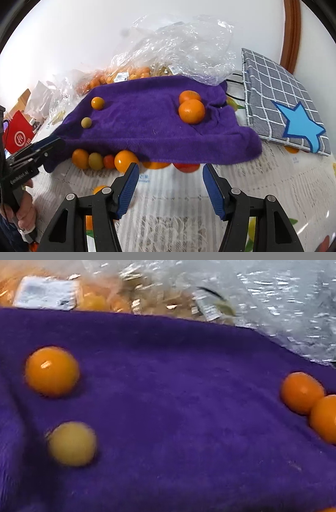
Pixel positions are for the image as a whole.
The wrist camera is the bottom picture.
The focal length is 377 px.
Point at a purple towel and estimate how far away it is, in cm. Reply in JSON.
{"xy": [178, 429], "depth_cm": 25.1}
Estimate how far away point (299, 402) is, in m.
0.299
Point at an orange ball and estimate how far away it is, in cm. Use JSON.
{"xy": [52, 372], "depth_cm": 23.1}
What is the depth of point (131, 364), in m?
0.309
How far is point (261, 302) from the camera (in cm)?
38.3
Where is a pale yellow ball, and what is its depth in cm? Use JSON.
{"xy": [72, 442], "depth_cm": 19.2}
